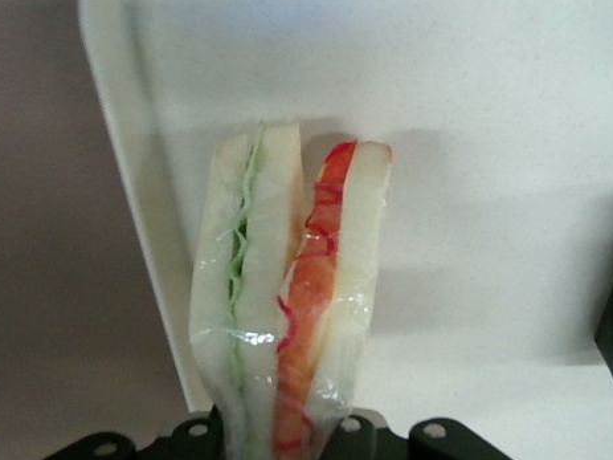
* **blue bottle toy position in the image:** no blue bottle toy in this image
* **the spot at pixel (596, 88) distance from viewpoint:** 159 mm
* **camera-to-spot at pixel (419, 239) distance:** 193 mm
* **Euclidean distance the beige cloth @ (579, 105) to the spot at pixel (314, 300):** no beige cloth visible
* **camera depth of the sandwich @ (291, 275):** 124 mm
